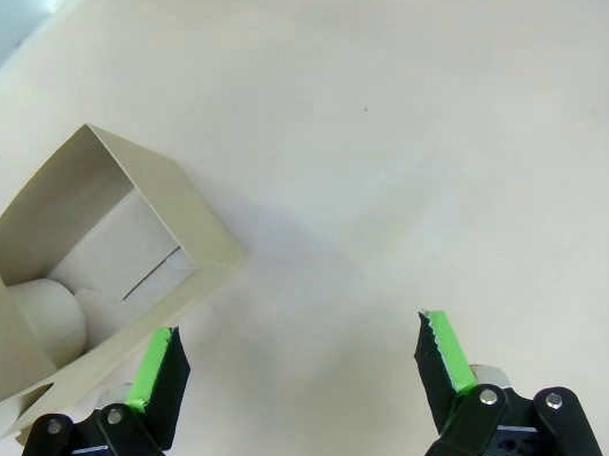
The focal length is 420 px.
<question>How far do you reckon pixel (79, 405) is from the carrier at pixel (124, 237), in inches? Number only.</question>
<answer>5.3</answer>
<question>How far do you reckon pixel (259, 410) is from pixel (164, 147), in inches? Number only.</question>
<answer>7.0</answer>
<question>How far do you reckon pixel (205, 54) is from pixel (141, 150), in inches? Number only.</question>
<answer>3.7</answer>
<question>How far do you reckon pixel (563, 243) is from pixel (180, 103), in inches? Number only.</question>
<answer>10.2</answer>
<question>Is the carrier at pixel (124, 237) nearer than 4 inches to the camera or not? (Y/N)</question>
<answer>N</answer>
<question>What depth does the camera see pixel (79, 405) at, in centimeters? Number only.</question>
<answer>25.6</answer>
